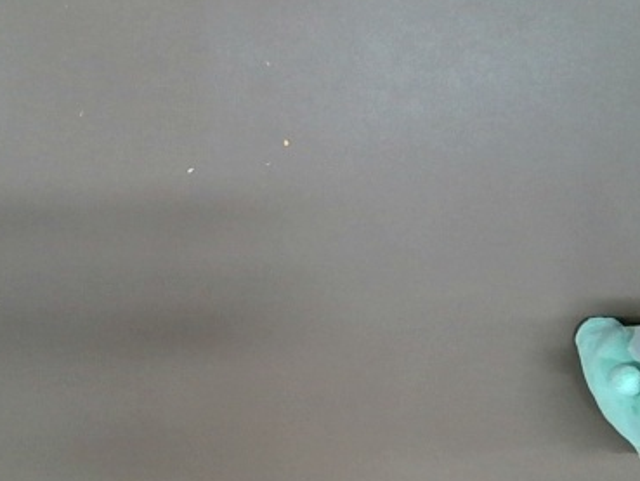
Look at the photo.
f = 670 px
Input: In this picture, how far from the camera is point (528, 476) in cm?
Output: 60.0
Input: What distance separates point (318, 2) from the camera in cm?
Output: 53.2
Input: How far off is point (318, 2) from point (313, 382) in cm?
Output: 31.3
Input: how far is it point (528, 476) to point (217, 349)
Measure in cm.
Output: 30.0
Input: Measure the straight-line distance from point (238, 252) to point (614, 217). Measure in cm.
Output: 31.2
Input: Is point (217, 349) more than 90 cm from where the picture was taken? (yes/no)
Output: no
Input: camera to point (313, 382) distance pls
Measure in cm.
Output: 58.2
Input: So how far away from us is point (231, 58) in this picture in cm?
Output: 53.7
